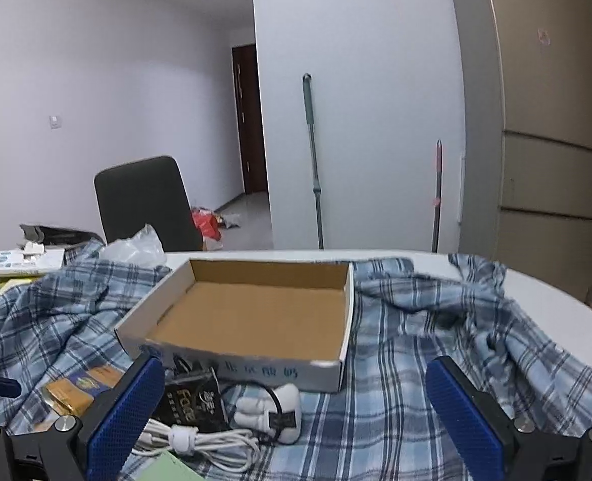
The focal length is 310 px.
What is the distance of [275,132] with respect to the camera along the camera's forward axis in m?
1.43

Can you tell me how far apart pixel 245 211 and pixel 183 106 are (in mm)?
1442

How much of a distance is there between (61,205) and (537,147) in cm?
236.9

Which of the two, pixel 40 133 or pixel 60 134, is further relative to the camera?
pixel 60 134

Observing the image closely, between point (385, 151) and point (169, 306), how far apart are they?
4.031ft

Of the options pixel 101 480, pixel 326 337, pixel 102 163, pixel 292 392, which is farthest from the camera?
pixel 102 163

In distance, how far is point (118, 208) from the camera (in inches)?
41.63

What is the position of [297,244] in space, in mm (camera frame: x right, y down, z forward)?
(9, 19, 1608)

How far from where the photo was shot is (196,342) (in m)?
0.33

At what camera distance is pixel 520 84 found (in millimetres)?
690

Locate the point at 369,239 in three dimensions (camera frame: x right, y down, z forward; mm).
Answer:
(363, -9, 1509)

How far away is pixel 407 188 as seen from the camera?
4.528 ft

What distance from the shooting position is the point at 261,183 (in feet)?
14.29

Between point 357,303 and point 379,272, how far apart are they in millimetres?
94

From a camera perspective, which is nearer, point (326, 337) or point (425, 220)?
point (326, 337)

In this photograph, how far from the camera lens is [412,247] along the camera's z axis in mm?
1470

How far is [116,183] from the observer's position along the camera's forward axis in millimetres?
1024

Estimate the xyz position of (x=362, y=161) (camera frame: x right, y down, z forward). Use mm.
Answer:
(306, -369, 1389)

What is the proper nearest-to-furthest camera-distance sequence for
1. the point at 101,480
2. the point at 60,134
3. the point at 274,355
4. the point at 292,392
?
1. the point at 101,480
2. the point at 292,392
3. the point at 274,355
4. the point at 60,134

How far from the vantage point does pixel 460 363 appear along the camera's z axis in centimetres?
25.9

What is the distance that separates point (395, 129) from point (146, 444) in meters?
1.42

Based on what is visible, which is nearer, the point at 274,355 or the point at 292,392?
the point at 292,392

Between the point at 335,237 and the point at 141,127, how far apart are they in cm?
190.8
